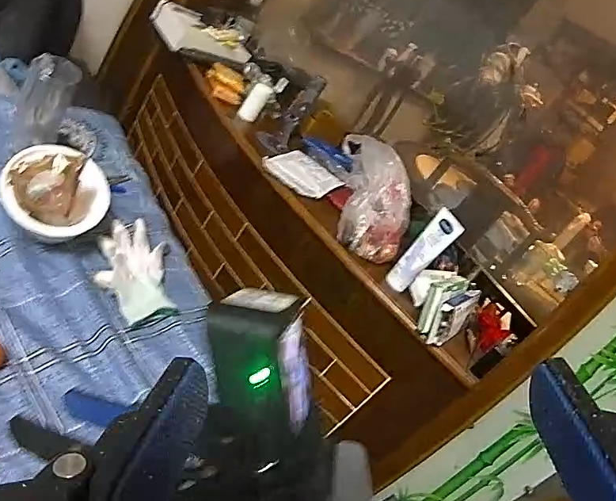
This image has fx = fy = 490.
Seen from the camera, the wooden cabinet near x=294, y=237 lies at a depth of 89.6 cm.
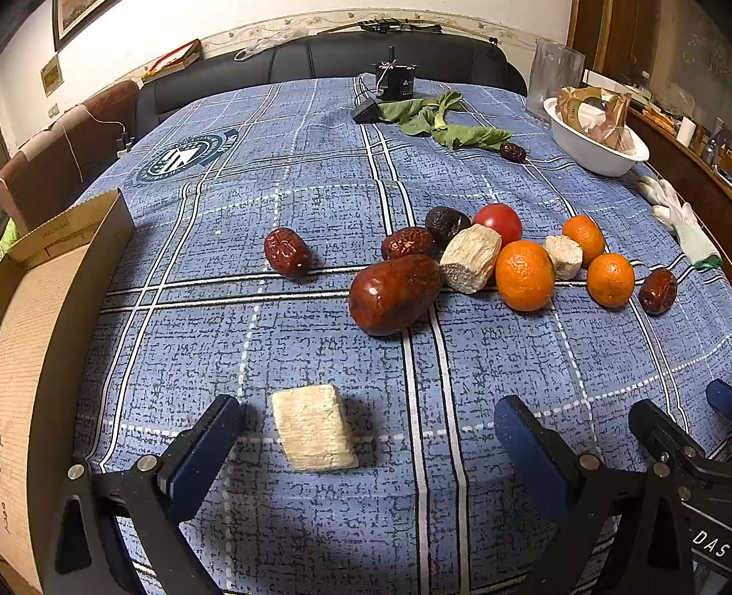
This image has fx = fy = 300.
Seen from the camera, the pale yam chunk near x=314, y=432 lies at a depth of 8.3 cm.
